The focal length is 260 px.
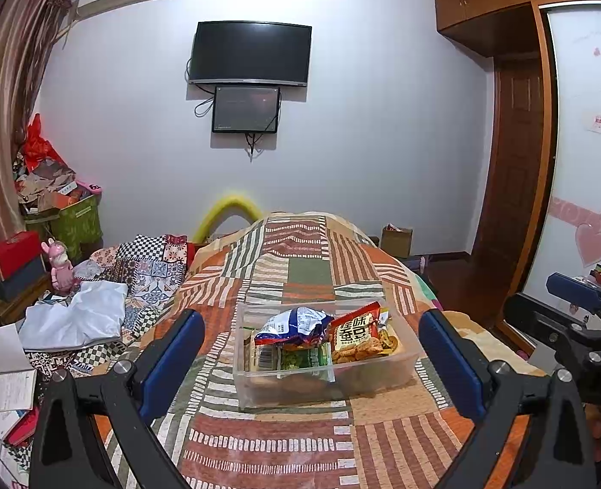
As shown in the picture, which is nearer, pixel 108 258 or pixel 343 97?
pixel 108 258

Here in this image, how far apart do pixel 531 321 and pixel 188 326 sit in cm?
16.9

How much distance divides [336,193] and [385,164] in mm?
425

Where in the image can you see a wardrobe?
(590, 175)

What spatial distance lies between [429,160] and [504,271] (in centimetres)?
111.8

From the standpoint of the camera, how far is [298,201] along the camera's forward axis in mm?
1735

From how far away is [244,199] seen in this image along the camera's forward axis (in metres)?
1.648

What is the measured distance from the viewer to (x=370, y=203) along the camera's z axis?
6.052ft

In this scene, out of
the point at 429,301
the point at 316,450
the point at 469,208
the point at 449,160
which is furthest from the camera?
the point at 469,208

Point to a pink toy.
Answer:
[60, 265]

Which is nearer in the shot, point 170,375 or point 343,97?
point 170,375

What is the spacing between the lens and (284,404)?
30.5 cm

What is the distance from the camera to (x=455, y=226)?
6.900ft

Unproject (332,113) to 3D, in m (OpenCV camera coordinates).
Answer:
(0.200, -0.848, 1.549)

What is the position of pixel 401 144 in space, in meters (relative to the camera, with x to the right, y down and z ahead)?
(0.729, -0.724, 1.717)

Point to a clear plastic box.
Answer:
(402, 370)

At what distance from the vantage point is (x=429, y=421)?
0.832 feet

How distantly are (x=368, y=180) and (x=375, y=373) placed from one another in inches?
64.47

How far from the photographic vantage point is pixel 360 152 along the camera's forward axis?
1687 millimetres

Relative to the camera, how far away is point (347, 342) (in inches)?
13.16

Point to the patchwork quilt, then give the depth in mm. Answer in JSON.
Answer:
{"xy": [295, 445], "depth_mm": 241}
